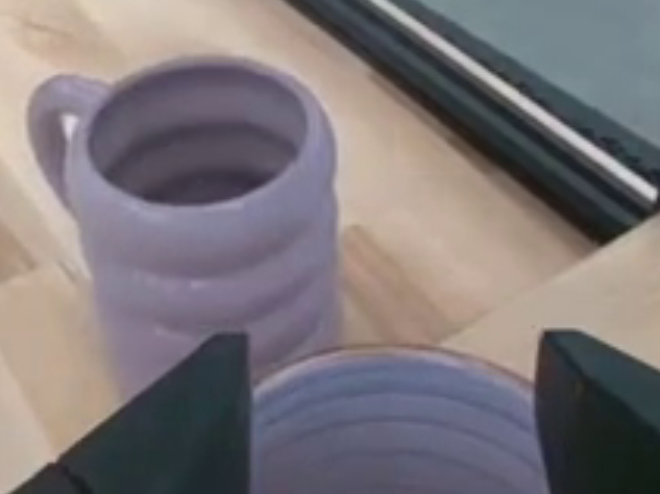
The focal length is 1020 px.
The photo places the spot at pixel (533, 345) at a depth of 33 centimetres.
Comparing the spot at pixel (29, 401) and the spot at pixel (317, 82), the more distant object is the spot at pixel (317, 82).
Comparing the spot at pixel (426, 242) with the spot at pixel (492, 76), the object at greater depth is the spot at pixel (492, 76).
